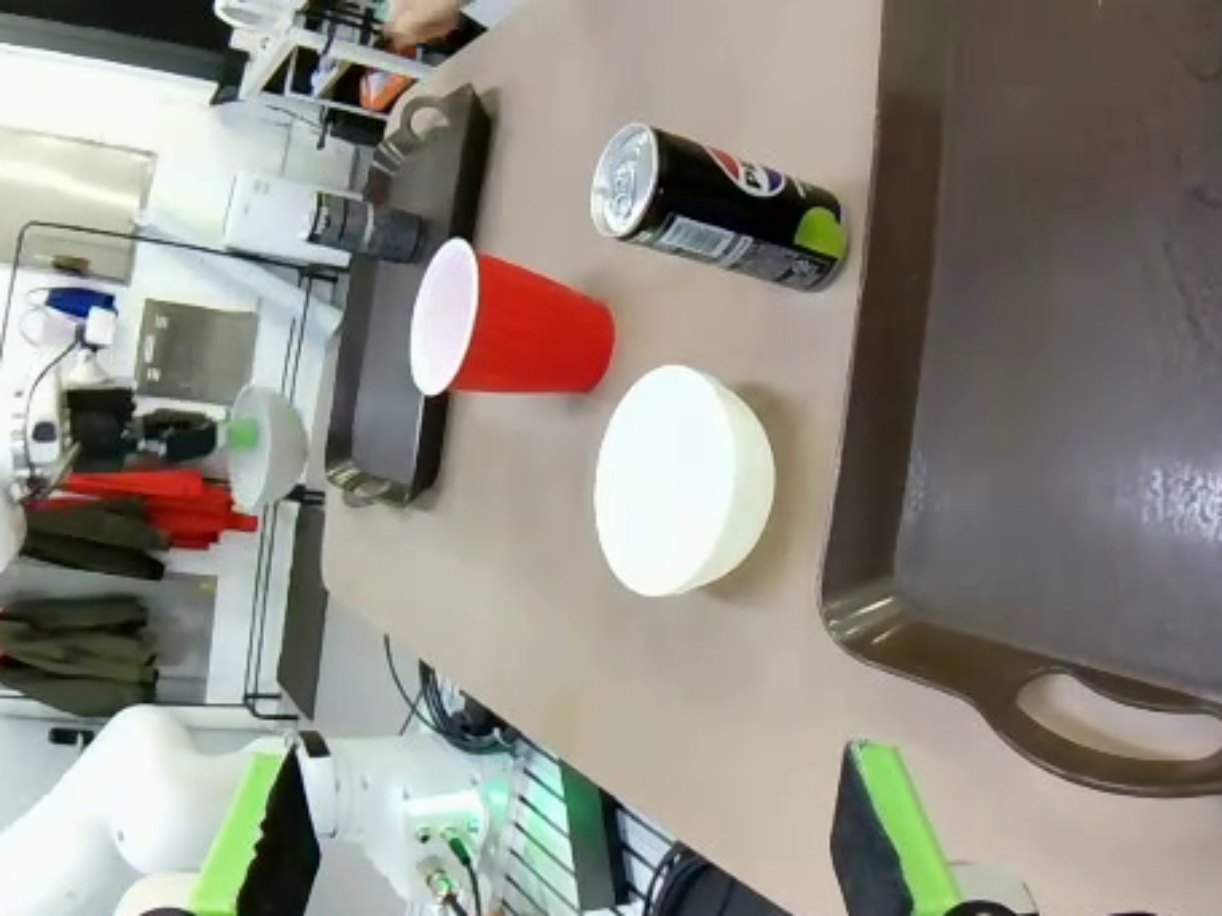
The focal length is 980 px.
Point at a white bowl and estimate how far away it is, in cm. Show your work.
Location: (686, 479)
Endpoints: (684, 366), (684, 589)
Apparent size = 589 - 366 = 223 px
Actual size ≈ 10.7 cm
Distance = focal length · actual size / apparent size = 980 · 10.7 / 223 = 47.0 cm
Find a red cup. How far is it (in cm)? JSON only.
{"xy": [495, 326], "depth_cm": 55.3}
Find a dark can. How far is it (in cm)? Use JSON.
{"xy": [680, 197], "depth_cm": 38.9}
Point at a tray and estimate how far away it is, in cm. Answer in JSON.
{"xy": [1121, 474], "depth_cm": 30.4}
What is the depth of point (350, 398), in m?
1.031
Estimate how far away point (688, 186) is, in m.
0.390
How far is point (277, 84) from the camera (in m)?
3.472
